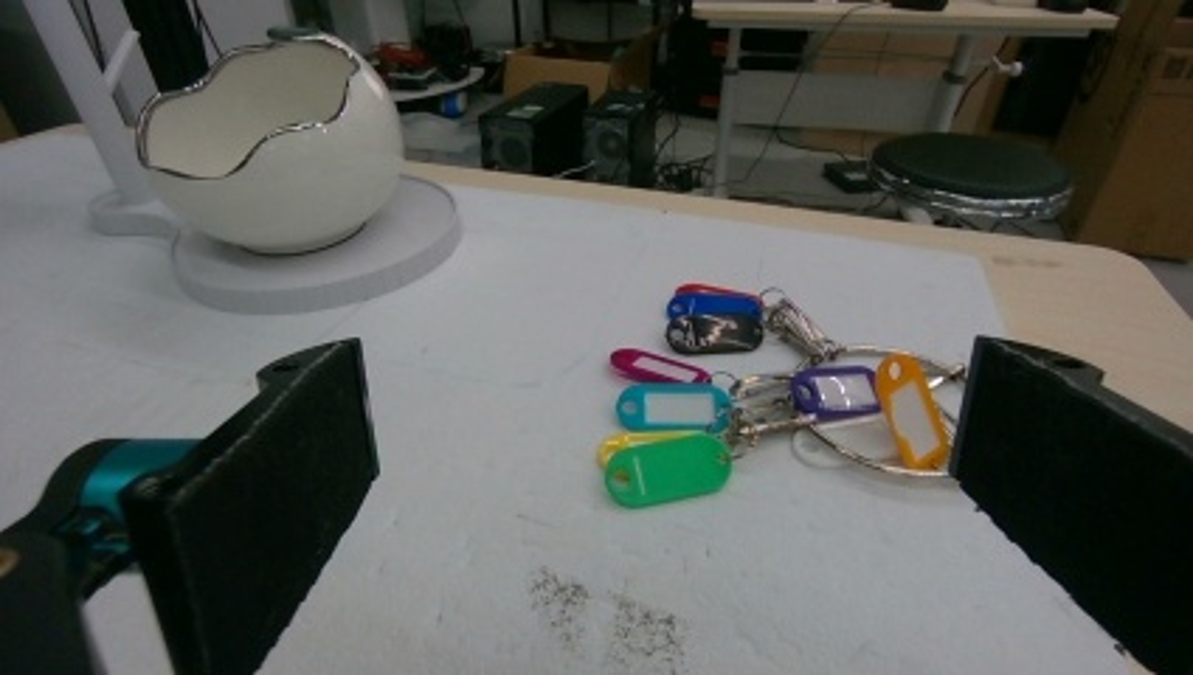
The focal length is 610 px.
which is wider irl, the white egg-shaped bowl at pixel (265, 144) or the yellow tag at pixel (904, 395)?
the white egg-shaped bowl

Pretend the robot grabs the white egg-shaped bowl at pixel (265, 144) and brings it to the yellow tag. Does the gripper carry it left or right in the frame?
right

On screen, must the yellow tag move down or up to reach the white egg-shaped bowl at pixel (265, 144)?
up

